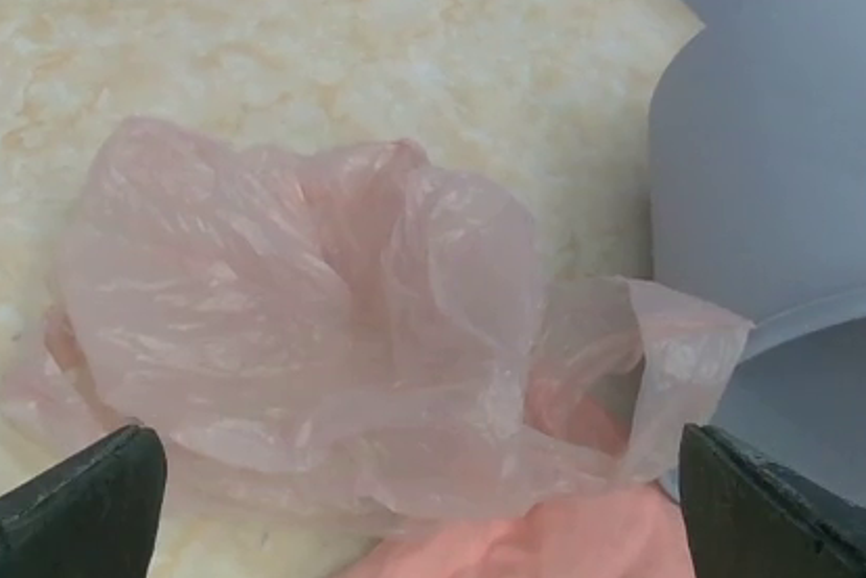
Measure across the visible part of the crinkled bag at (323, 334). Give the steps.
True size ~ 33.1 cm
Edges: (68, 222), (648, 478)
Apparent size = sqrt((648 - 68)**2 + (478 - 222)**2) = 634 px
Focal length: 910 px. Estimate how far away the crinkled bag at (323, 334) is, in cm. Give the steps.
Depth = focal length * true size / apparent size = 910 * 33.1 / 634 = 47.5 cm
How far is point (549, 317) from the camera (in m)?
0.48
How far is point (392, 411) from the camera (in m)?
0.40
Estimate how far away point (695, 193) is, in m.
0.52
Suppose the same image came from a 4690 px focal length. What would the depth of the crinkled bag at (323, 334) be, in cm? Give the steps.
Depth = focal length * true size / apparent size = 4690 * 33.1 / 634 = 244.9 cm
